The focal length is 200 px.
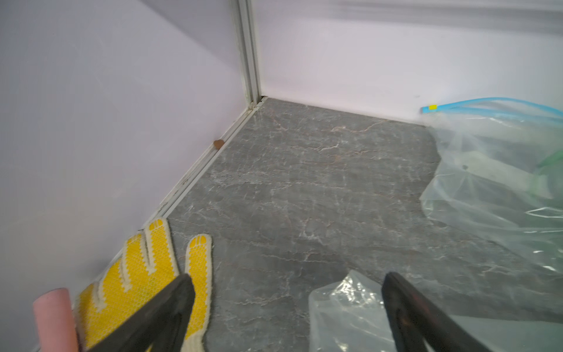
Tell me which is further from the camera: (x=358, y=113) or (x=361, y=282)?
(x=358, y=113)

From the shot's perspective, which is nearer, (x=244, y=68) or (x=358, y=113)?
(x=358, y=113)

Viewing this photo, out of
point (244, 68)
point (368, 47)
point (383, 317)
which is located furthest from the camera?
point (244, 68)

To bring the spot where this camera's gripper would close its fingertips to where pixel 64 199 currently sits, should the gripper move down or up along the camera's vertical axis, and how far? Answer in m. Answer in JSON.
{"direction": "up", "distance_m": 0.021}

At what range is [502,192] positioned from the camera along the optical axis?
1.028ft

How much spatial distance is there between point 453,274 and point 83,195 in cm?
47.4

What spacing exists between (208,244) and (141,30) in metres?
0.300

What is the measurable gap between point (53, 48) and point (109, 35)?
6.2 centimetres

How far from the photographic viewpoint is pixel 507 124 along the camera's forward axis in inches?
16.01

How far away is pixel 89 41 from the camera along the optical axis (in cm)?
23.3

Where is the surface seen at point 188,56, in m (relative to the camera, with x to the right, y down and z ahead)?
(-0.177, -0.202, 0.365)

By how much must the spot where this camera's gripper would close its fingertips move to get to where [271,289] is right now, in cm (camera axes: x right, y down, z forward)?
(-1.5, 8.0, 14.3)

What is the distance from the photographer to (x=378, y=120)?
1.477 ft

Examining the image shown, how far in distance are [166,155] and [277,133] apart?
8.65 inches

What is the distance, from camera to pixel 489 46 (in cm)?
35.4

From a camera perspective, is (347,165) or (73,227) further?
(347,165)

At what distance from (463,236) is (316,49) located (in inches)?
17.25

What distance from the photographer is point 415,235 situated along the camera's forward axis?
10.78 inches

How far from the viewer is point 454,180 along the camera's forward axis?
1.090 ft

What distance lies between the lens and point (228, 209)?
1.028ft

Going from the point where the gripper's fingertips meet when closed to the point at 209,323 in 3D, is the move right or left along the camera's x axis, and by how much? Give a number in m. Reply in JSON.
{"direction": "left", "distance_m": 0.083}

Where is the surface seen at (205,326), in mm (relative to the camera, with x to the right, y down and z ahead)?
(-84, 154, 212)

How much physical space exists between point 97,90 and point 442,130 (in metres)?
0.597

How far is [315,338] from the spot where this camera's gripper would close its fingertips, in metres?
0.161

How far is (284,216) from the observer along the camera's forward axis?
0.301 meters

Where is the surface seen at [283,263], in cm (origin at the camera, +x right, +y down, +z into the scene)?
(0.0, 10.9, 25.7)

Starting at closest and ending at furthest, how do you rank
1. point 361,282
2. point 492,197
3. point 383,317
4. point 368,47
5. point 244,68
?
point 383,317 → point 361,282 → point 492,197 → point 368,47 → point 244,68
